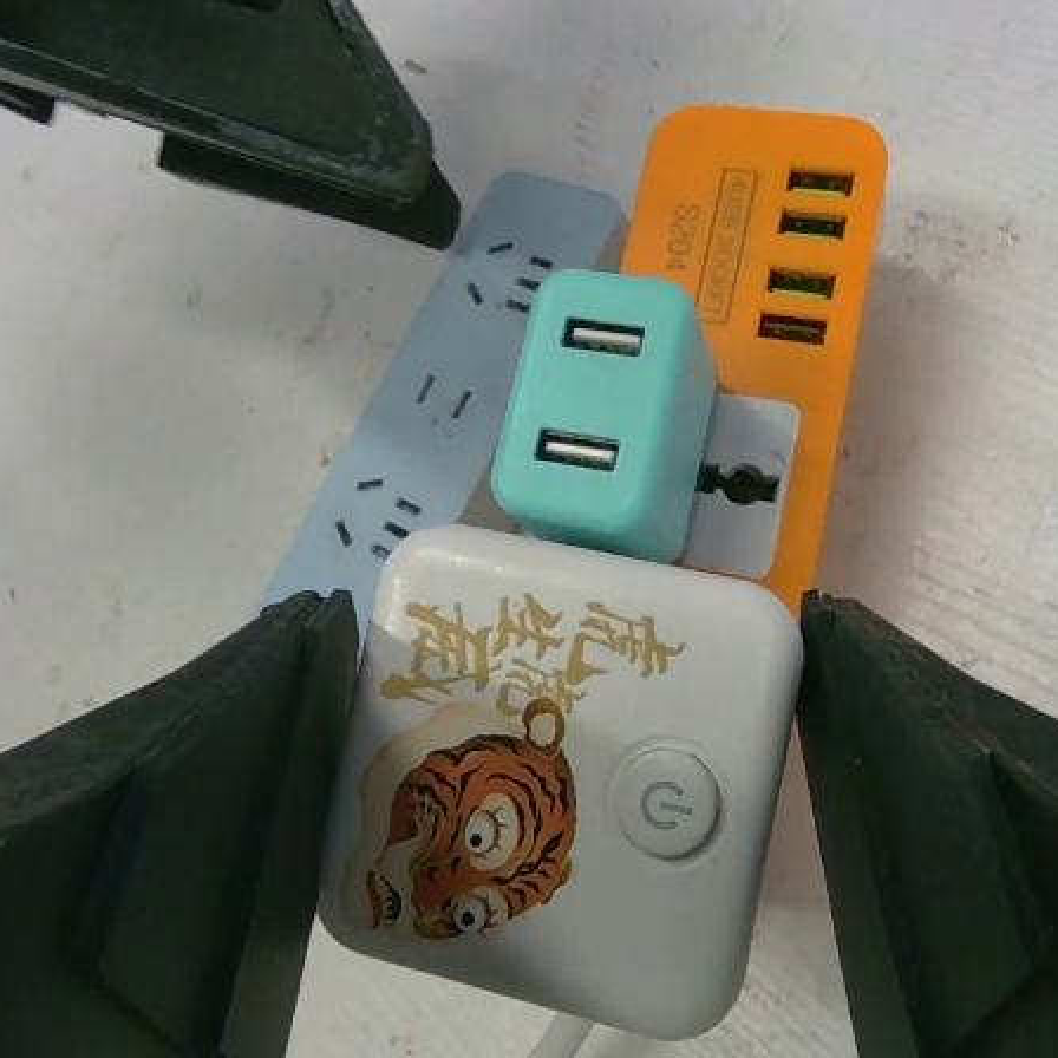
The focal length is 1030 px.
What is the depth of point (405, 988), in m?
0.24
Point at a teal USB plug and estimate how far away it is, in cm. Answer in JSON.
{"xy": [617, 371], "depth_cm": 15.4}
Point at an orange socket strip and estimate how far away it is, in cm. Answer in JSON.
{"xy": [763, 178], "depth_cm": 20.4}
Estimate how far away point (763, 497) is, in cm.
18.3
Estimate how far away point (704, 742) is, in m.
0.12
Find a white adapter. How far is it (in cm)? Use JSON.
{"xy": [582, 674], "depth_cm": 12.8}
